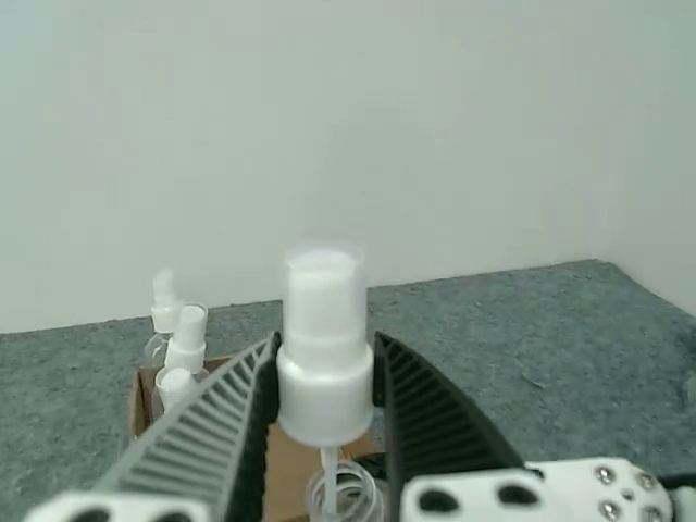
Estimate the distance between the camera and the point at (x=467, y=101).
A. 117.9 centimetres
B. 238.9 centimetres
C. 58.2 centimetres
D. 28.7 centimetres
C.
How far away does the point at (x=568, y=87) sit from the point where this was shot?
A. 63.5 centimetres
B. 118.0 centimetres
A.
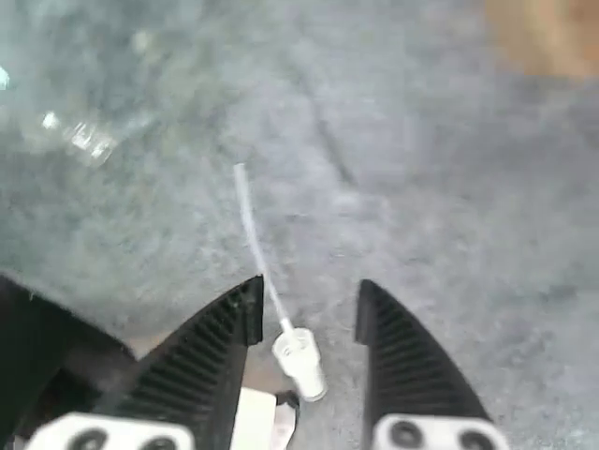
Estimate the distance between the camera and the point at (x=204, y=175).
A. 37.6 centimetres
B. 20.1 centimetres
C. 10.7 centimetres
B.
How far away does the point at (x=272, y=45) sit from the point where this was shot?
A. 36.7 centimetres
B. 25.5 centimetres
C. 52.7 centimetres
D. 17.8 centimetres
D.
